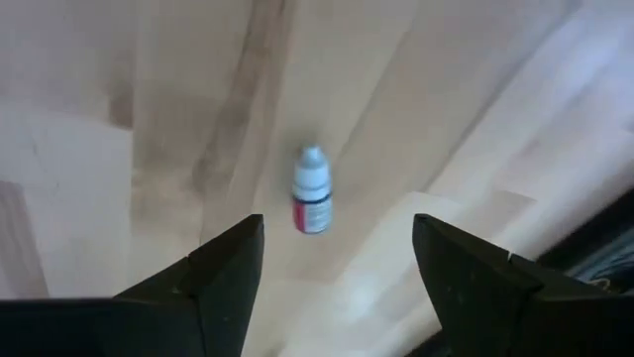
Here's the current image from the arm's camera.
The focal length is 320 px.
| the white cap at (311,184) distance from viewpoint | 14.0cm. |
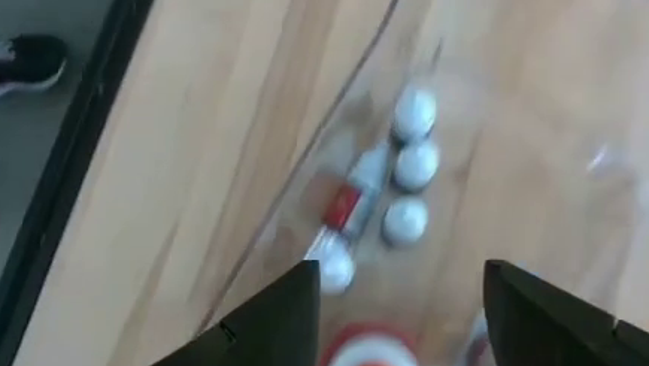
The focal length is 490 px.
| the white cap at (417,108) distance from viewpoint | 20.8cm. |
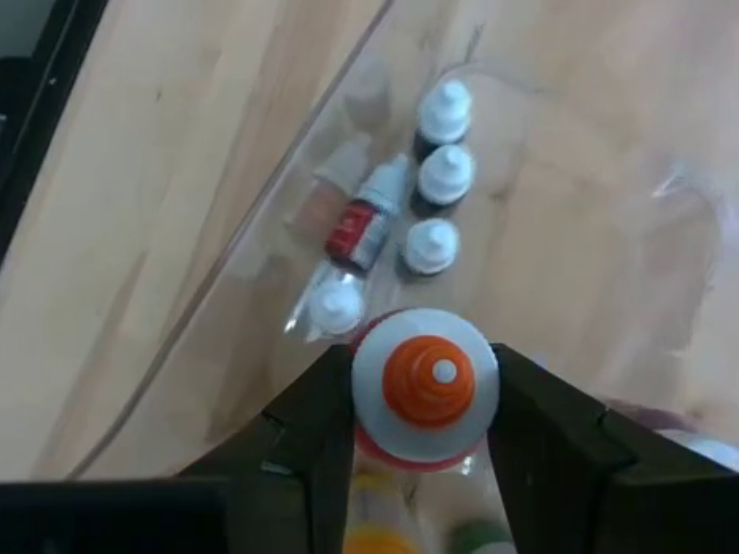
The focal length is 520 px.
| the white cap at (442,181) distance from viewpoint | 17.5cm. |
